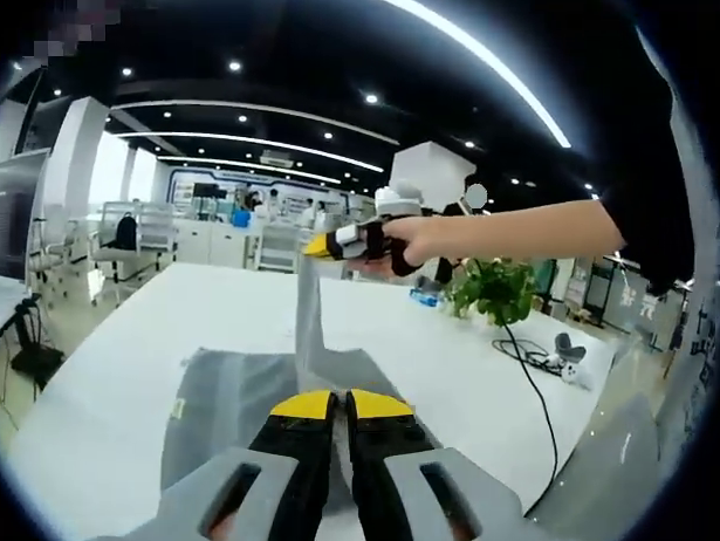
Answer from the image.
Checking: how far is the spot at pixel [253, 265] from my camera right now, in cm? 271.6 centimetres.
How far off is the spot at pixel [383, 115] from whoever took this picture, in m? Around 3.188 metres.
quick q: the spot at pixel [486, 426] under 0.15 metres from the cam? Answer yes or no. no
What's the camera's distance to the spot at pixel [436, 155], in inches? The camera is 131.4 inches from the spot at pixel [436, 155].
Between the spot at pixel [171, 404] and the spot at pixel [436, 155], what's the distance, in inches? Estimated: 154.2 inches.
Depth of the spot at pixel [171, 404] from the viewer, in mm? Roughly 238 millimetres from the viewpoint.
